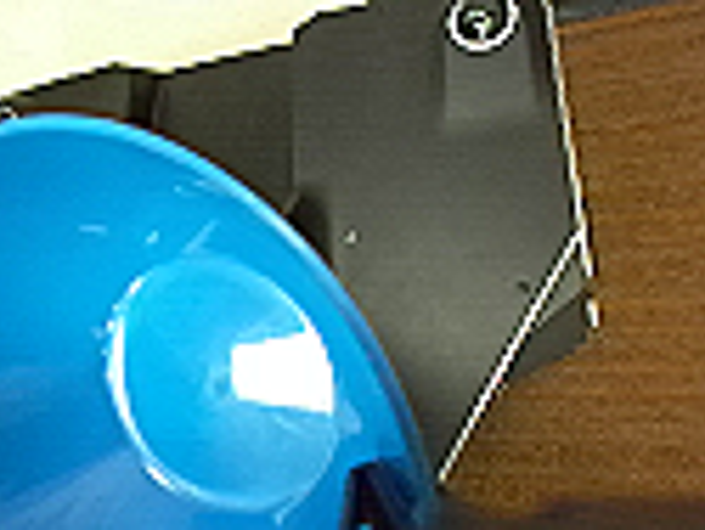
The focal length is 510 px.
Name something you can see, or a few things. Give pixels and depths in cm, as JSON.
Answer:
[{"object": "blue bowl", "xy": [104, 341], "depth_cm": 18.8}]

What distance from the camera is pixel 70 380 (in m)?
0.181

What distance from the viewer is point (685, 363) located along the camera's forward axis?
61.3 centimetres

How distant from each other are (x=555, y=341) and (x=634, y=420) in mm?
281

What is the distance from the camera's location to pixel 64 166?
14.0cm

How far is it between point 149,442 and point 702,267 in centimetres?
65.4

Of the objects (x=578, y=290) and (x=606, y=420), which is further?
(x=606, y=420)

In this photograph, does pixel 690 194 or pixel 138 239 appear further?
pixel 690 194

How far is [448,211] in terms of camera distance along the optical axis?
1.369 feet

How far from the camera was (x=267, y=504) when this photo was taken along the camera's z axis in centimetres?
17.3

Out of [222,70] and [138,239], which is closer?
[138,239]

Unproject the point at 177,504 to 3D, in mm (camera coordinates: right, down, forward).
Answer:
(-63, 87, 180)

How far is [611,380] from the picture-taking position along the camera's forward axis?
0.623 meters

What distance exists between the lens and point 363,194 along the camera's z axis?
0.436m

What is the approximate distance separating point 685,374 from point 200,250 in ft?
2.053

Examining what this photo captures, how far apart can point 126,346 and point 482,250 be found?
28.5cm

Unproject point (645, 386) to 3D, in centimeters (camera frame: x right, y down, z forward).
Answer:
(33.7, 14.0, 62.0)

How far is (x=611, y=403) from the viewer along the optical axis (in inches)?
24.57
